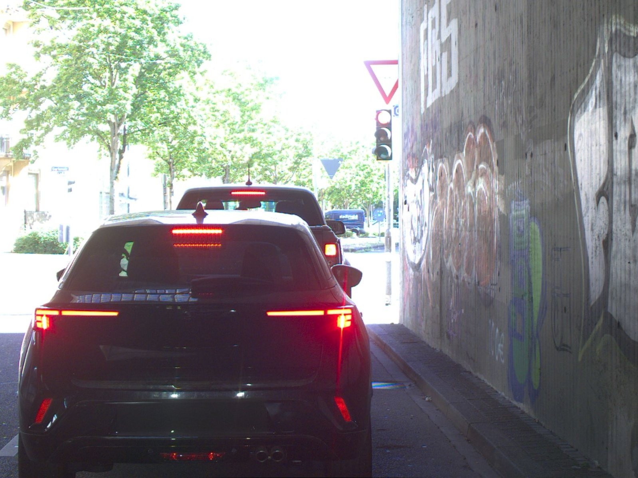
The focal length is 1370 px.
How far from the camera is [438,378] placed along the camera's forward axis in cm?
1222

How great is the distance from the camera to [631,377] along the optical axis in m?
7.14

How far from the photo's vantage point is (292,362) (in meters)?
6.52

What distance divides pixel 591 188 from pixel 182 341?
2854mm

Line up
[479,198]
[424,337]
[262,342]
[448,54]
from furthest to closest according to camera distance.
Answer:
1. [424,337]
2. [448,54]
3. [479,198]
4. [262,342]

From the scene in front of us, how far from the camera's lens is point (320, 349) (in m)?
6.61

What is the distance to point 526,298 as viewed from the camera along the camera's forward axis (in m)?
10.0

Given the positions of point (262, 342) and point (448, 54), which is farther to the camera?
point (448, 54)

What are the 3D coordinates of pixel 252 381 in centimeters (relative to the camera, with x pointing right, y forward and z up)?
(-31, 643, -67)

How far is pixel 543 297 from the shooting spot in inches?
368

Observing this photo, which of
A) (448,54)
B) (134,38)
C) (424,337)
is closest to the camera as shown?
(448,54)

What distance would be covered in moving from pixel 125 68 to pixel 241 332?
5336 centimetres

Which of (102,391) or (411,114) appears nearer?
(102,391)

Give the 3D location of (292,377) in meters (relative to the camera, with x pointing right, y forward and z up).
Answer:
(-0.13, 6.53, -0.66)

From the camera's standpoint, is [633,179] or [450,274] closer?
[633,179]

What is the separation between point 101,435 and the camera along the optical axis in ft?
21.0

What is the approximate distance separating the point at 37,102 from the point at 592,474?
51.9 m

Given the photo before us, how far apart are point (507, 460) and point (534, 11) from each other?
3.21 m

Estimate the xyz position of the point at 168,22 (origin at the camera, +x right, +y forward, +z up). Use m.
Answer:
(-6.78, 61.44, 9.72)

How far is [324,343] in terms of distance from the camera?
659 cm

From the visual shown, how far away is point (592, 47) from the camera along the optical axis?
26.2 feet

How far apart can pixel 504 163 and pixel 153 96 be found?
5154 centimetres

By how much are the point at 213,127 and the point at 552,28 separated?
54536 mm
